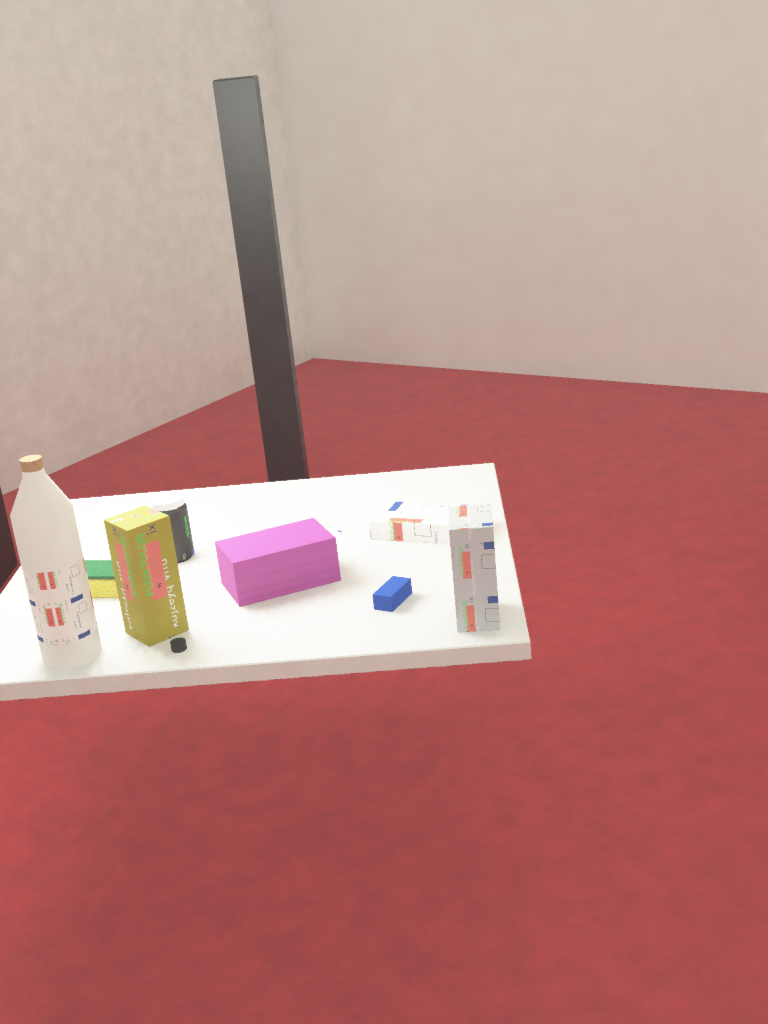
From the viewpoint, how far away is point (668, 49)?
444.1cm

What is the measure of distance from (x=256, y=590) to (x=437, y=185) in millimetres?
3580

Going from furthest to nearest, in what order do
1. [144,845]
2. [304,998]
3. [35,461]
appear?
[144,845] > [304,998] > [35,461]

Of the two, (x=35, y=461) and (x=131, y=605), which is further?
(x=131, y=605)

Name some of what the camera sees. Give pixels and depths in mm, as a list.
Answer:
- box (277,561): 1938 mm

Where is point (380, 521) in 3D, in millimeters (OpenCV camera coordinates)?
(-6, 16, 2118)

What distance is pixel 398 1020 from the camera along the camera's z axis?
192.5 cm

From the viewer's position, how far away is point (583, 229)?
4873 mm

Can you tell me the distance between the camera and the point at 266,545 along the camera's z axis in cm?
196.2

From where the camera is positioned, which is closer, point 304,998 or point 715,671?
point 304,998

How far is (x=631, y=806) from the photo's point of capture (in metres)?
2.38

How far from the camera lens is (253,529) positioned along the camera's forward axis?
216.0 centimetres

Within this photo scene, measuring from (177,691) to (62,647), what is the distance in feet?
3.97

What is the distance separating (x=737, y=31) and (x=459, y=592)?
3290 millimetres

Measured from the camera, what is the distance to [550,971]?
1991 mm

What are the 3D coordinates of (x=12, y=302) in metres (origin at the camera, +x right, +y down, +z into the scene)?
(-1.319, -0.744, 4.384)

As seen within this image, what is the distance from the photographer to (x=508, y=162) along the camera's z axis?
16.237 ft

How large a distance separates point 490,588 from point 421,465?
2.57m
